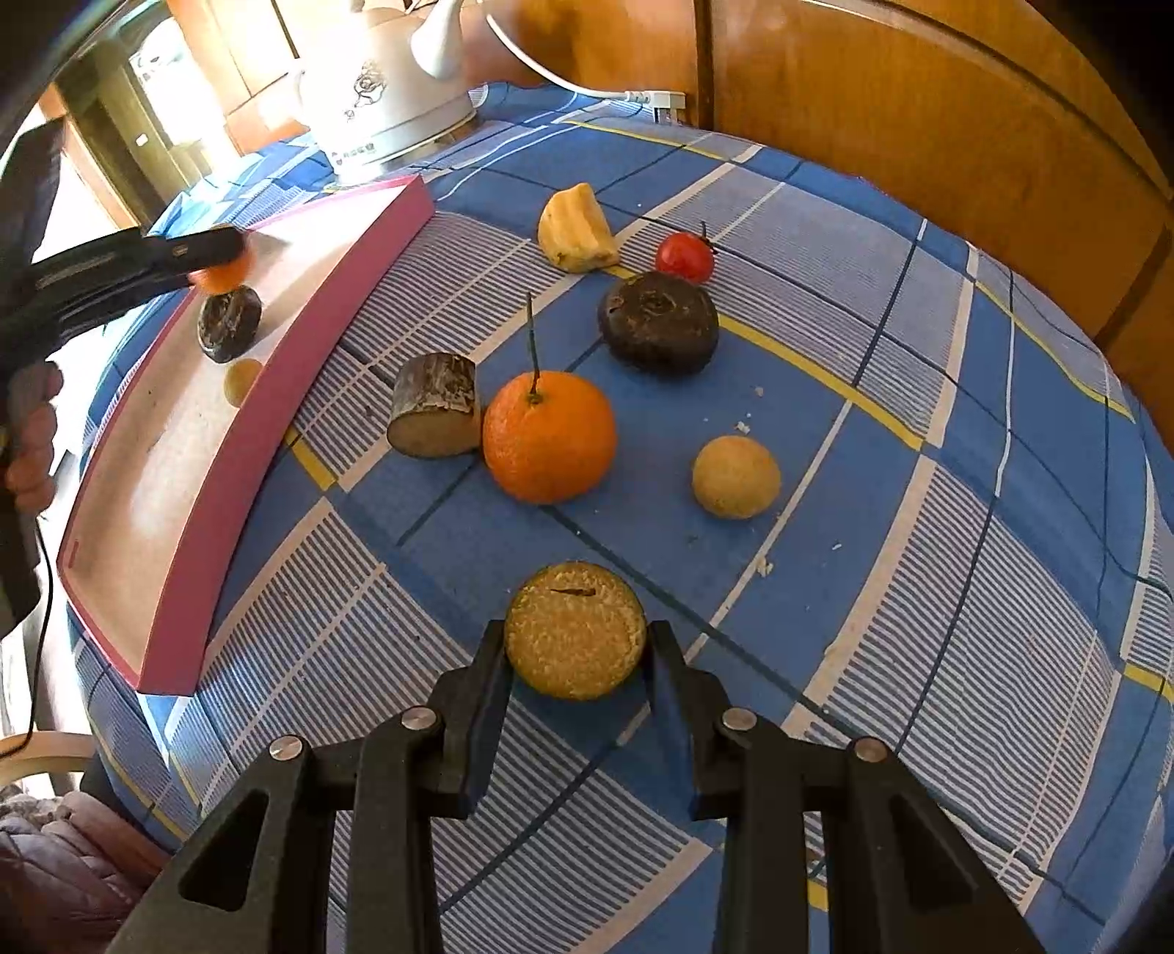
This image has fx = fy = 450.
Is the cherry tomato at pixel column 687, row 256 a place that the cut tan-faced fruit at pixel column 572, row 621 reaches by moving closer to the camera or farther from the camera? Farther
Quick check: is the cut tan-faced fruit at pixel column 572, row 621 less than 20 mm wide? No
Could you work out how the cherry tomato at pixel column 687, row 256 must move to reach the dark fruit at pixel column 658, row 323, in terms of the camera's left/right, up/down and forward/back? Left 17 mm, down 41 mm and back 16 mm
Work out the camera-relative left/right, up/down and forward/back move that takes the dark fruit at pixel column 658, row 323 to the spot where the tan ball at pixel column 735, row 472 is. Right 17 mm, down 54 mm and back 22 mm
